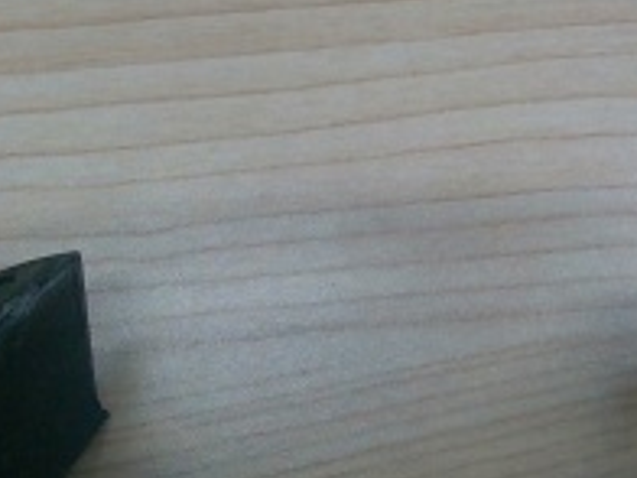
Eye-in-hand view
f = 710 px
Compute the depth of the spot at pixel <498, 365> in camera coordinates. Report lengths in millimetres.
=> Around 104 millimetres.
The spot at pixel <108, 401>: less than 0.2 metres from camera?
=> Yes.
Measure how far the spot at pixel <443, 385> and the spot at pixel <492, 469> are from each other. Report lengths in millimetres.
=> Around 14 millimetres.
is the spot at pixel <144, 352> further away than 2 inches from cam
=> Yes.
